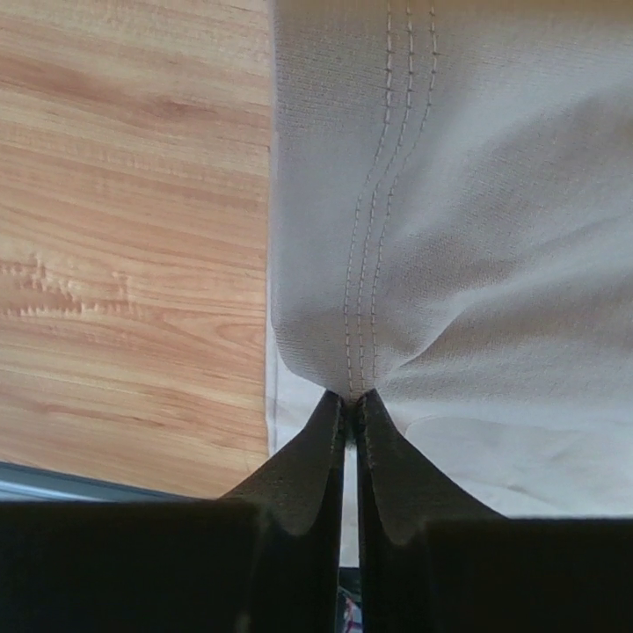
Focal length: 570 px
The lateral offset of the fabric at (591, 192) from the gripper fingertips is 58 mm to the right.
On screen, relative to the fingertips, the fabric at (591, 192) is higher.
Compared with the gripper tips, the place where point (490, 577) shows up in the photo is lower.
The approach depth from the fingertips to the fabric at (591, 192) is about 33 mm.
